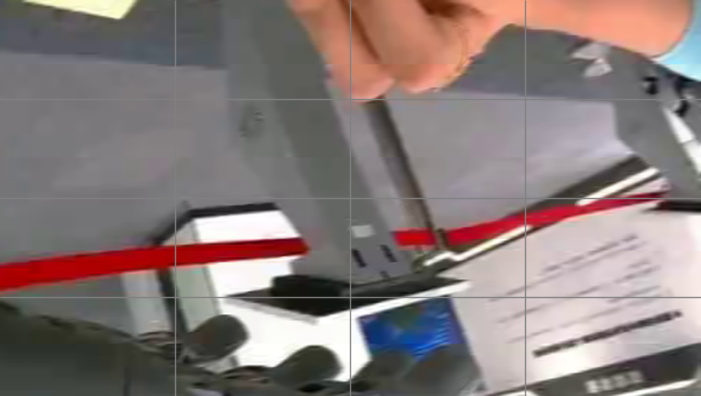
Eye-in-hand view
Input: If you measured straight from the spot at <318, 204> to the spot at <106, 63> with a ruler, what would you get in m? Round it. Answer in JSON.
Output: {"result_m": 0.9}
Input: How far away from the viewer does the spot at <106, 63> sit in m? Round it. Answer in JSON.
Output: {"result_m": 1.8}
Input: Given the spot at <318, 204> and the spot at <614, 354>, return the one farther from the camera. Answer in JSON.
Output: {"result": "spot at <614, 354>"}
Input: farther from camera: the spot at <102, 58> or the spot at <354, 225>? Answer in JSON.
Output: {"result": "spot at <102, 58>"}
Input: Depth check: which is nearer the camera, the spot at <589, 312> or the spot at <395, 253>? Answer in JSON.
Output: {"result": "spot at <395, 253>"}
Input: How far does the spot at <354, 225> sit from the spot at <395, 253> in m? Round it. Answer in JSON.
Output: {"result_m": 0.1}
